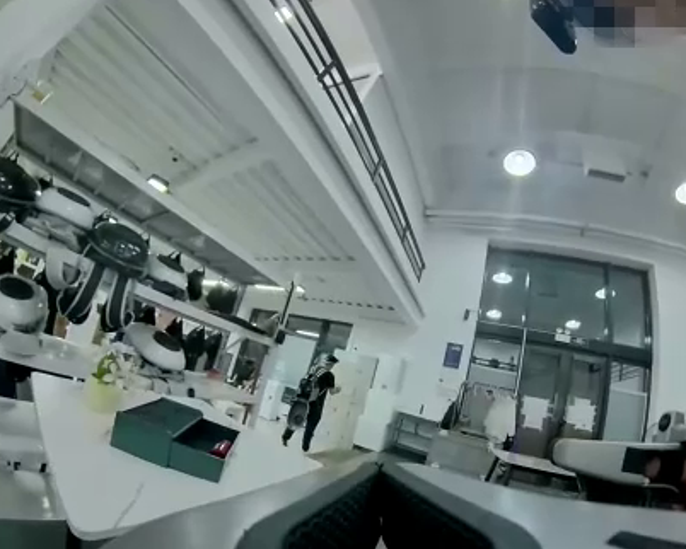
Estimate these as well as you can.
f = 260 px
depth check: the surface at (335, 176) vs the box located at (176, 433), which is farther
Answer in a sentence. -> Ranking the surface at (335, 176) and the box located at (176, 433) by depth, the farther comes out as the surface at (335, 176).
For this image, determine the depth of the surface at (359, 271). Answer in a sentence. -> The surface at (359, 271) sits 3.53 m from the camera.
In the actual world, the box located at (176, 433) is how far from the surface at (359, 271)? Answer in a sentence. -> The estimated distance from the surface at (359, 271) to the box located at (176, 433) is 3.16 m.
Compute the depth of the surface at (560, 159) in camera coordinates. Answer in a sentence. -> Looking through the camera, the surface at (560, 159) is about 3.17 m away.
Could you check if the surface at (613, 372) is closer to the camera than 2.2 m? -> nope
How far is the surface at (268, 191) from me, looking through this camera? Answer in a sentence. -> The camera is separated from the surface at (268, 191) by 2.68 m.
